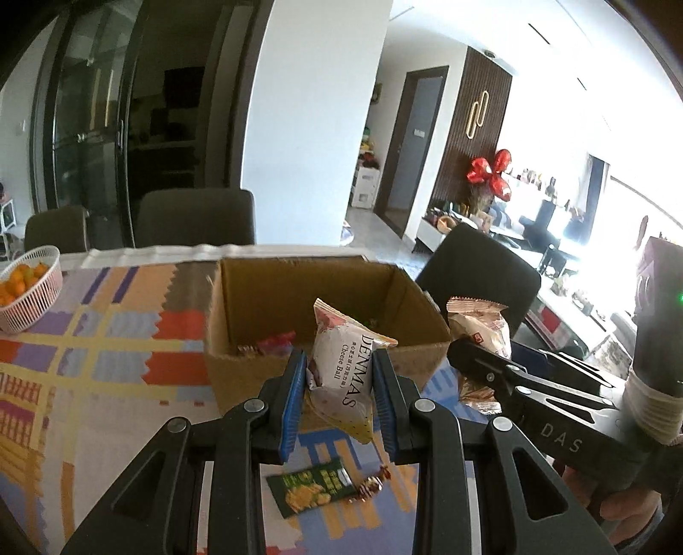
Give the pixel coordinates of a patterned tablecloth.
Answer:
(107,333)

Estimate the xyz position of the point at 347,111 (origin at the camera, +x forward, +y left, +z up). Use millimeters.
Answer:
(1112, -45, 911)

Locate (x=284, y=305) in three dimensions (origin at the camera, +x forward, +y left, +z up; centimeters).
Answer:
(33.9, 7.0, -2.0)

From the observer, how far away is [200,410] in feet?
0.889

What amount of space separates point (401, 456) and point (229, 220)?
0.748 metres

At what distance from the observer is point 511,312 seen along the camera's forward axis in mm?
615

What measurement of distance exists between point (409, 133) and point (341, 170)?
240.3 centimetres

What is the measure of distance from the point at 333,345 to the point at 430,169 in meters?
2.694

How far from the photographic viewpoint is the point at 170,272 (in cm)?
48.0

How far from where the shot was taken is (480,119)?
184.9 cm

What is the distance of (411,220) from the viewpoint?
268.4 centimetres

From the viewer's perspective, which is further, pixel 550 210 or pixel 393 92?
pixel 393 92

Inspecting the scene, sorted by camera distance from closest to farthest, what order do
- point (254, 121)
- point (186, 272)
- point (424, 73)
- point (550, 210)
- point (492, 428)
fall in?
point (492, 428) < point (186, 272) < point (254, 121) < point (424, 73) < point (550, 210)

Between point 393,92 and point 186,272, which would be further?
point 393,92

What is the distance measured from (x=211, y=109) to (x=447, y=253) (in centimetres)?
139.7

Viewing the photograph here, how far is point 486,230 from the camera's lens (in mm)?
2394

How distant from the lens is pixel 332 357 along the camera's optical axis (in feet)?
0.366

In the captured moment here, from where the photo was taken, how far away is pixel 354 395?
0.344 ft
